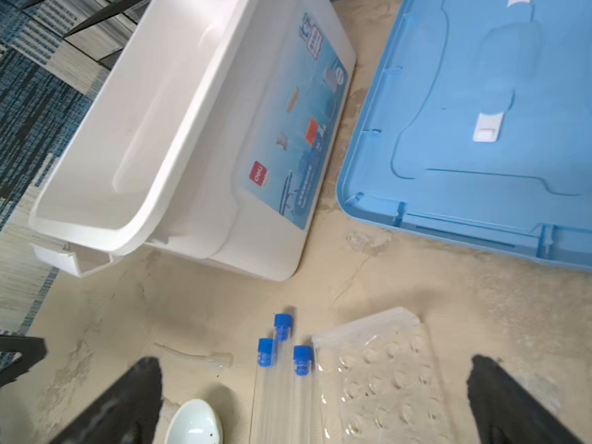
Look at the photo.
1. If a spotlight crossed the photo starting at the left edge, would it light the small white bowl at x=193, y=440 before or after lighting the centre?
before
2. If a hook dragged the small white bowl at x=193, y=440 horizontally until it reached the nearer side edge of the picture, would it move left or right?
left
